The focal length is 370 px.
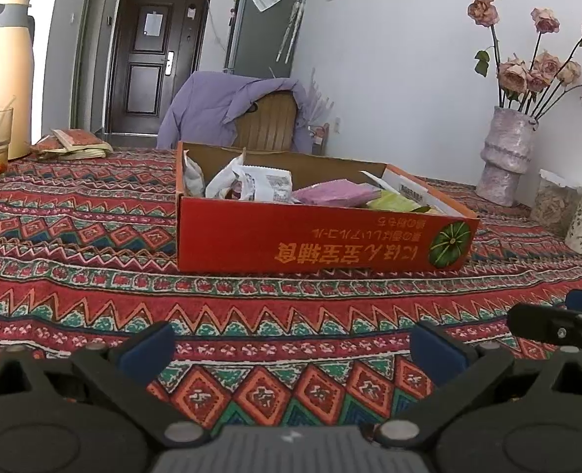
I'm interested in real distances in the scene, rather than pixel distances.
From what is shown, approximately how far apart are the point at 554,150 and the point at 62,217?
1025mm

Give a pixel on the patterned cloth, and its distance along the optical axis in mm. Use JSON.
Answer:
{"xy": [50, 280], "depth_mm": 250}

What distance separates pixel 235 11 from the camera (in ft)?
8.90

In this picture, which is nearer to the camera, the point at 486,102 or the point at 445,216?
the point at 445,216

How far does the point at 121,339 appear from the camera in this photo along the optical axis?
219 millimetres

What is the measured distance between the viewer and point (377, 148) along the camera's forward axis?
1671mm

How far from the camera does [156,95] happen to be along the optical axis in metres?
4.26

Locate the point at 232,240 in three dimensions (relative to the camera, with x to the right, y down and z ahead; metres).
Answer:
(-0.049, 0.003, 0.309)

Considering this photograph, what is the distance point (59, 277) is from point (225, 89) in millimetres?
1129

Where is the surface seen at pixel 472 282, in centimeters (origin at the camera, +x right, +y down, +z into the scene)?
(21.1, 5.4, 39.2)

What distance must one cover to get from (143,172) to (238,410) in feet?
1.50

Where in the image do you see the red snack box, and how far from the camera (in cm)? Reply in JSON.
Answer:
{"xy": [321, 245], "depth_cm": 33.6}

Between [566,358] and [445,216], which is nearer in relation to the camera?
[566,358]

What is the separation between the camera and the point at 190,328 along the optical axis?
0.25 meters

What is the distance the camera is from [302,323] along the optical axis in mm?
276

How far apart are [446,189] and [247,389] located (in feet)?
2.59

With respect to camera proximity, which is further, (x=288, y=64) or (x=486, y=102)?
(x=288, y=64)

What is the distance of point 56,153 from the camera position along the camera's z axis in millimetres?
544

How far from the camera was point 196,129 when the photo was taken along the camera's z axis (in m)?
1.23
